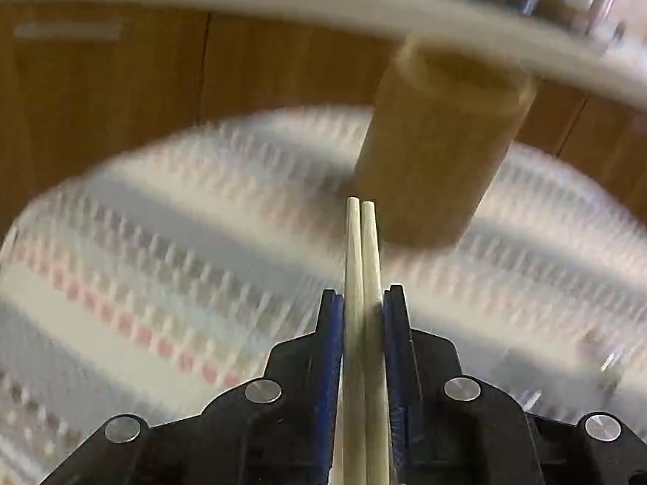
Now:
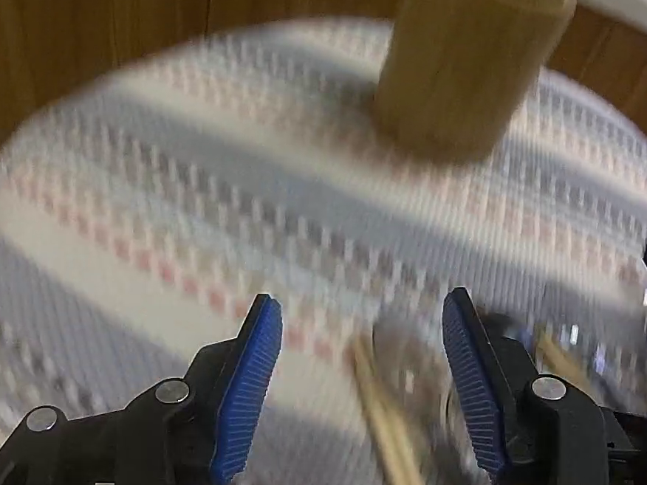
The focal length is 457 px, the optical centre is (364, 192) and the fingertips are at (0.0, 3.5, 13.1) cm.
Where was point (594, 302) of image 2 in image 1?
[556, 369]
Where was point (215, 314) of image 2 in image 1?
[208, 385]
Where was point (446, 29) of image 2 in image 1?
[413, 128]
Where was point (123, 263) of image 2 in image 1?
[127, 338]
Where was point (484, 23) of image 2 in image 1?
[449, 117]
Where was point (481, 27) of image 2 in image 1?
[447, 121]
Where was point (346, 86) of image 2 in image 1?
[327, 173]
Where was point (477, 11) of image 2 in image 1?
[443, 107]
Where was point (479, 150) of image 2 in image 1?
[450, 233]
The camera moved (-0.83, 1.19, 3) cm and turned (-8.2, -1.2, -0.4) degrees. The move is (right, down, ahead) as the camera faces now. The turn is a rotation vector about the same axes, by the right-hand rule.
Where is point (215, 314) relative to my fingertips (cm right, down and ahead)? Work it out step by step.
In image 1: (208, 385)
Lens distortion: too large to triangulate
Estimated depth ~ 18.4 cm
Right of the camera ~ -6.4 cm
Down from the camera ~ 5.2 cm
Offset = (right, down, depth) - fingertips = (-6.4, 5.2, 18.4) - (0.0, 3.5, 13.1) = (-6.4, 1.7, 5.3) cm
If I closed now, would that point be between the fingertips? no
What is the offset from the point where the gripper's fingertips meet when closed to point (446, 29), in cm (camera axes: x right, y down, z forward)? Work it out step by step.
In image 1: (413, 128)
Lens distortion: too large to triangulate
Estimated depth ~ 22.9 cm
Right of the camera ~ 4.4 cm
Down from the camera ~ -8.7 cm
Offset = (right, down, depth) - fingertips = (4.4, -8.7, 22.9) - (0.0, 3.5, 13.1) = (4.4, -12.2, 9.8) cm
If I closed now, would that point be between the fingertips? no
